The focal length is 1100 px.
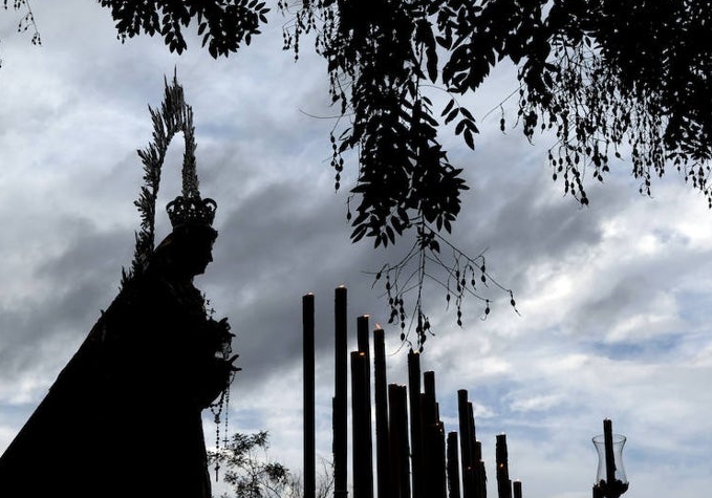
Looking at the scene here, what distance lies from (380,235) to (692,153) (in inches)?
71.0

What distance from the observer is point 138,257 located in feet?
27.0

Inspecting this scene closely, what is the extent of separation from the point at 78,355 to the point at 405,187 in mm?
1825

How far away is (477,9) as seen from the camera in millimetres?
5542

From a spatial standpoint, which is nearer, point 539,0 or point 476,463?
point 539,0

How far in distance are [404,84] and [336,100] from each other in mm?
364

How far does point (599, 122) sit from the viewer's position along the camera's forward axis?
5.83 meters

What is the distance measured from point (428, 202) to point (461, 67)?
2.48 feet

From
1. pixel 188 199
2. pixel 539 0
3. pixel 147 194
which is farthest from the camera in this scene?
pixel 147 194

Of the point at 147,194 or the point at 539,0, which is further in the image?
the point at 147,194

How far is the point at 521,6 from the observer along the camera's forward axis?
5114 millimetres

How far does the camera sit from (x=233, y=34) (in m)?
6.41

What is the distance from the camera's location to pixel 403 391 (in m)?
5.54

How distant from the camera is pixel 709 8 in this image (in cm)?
598

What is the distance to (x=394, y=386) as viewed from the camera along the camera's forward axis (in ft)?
18.1

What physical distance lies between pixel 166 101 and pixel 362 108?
3.65 metres

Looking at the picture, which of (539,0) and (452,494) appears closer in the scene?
(539,0)

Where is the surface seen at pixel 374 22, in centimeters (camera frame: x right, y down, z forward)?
(10, -117, 562)

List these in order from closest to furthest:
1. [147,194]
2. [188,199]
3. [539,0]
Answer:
[539,0] → [188,199] → [147,194]

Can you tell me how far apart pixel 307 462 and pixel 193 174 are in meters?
2.30

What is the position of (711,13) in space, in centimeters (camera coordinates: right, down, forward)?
(194, -129, 596)

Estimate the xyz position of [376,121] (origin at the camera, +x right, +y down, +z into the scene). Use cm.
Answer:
(11, -66, 563)

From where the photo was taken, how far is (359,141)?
575 centimetres
